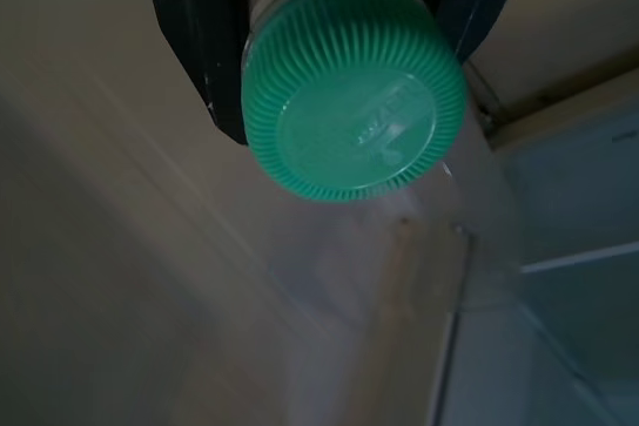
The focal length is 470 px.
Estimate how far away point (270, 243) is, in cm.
36.0
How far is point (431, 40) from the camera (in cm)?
6.1
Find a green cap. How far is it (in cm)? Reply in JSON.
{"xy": [352, 80], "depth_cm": 6.2}
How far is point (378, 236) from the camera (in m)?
0.44
